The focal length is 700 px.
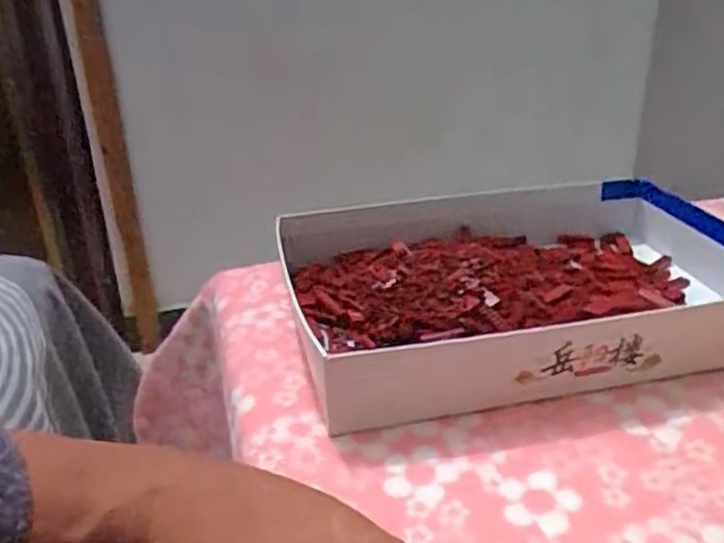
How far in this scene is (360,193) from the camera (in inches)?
25.26

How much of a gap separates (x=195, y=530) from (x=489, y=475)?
176mm

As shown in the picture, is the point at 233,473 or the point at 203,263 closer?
the point at 233,473

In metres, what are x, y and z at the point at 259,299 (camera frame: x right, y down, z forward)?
(-0.086, 0.023, 0.583)

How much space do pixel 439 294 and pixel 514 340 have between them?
10.7cm

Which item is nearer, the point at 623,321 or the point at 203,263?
the point at 623,321

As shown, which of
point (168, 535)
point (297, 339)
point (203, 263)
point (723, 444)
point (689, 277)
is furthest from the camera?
point (203, 263)

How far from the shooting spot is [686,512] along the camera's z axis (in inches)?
14.45

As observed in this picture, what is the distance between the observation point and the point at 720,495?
376 mm

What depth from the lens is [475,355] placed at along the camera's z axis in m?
0.420

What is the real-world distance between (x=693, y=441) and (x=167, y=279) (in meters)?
0.802

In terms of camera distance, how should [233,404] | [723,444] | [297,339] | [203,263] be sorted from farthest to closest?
1. [203,263]
2. [297,339]
3. [233,404]
4. [723,444]

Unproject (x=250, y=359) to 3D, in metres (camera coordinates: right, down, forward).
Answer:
(-0.080, 0.064, 0.502)

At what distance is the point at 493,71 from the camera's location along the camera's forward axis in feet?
1.613

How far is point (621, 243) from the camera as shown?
66.1cm

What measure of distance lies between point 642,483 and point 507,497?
7.7 centimetres

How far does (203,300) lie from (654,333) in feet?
1.278

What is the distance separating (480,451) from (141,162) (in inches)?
23.00

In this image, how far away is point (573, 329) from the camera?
425 millimetres

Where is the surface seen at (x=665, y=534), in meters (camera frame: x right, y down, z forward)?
(0.155, 0.135, 0.354)

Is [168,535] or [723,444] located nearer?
[168,535]

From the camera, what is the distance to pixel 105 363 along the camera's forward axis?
944 mm

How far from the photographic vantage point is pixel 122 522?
29.2cm
